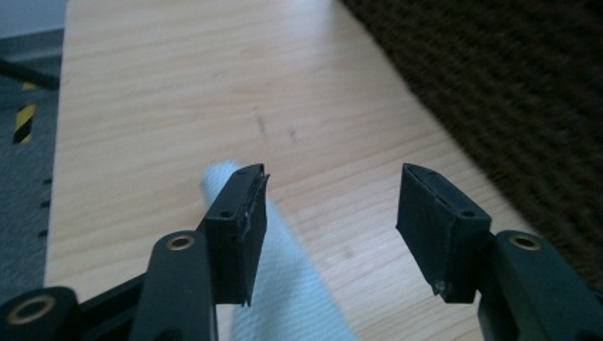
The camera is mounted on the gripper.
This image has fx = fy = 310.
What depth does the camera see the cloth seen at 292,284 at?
0.17 meters.
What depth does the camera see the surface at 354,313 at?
0.17 meters.
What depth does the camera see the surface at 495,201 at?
0.21 meters.
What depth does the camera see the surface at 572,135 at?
0.16 meters.
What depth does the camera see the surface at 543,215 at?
0.19 meters.
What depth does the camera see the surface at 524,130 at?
0.18 meters.
